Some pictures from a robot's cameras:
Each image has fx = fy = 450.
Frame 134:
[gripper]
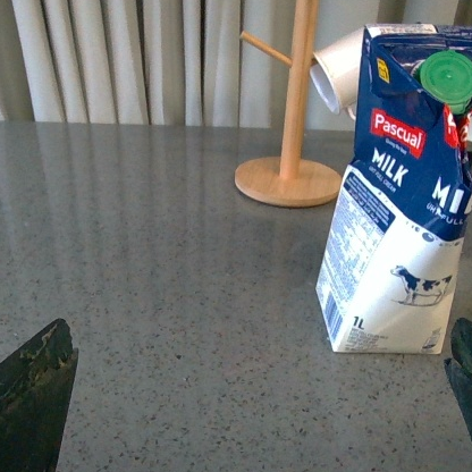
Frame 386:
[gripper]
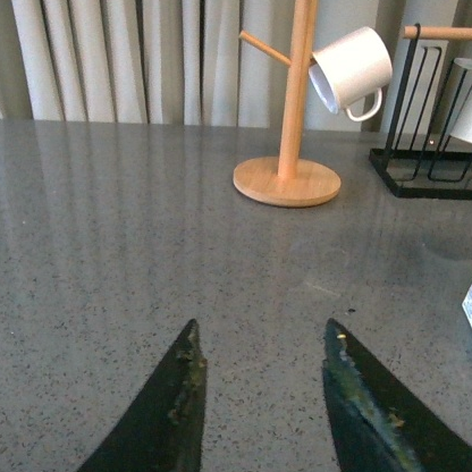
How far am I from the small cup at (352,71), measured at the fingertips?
414 millimeters away.
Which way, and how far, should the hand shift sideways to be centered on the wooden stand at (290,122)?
That's 75 millimeters to the right.
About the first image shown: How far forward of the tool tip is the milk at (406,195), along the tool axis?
I'd say 148 millimeters.
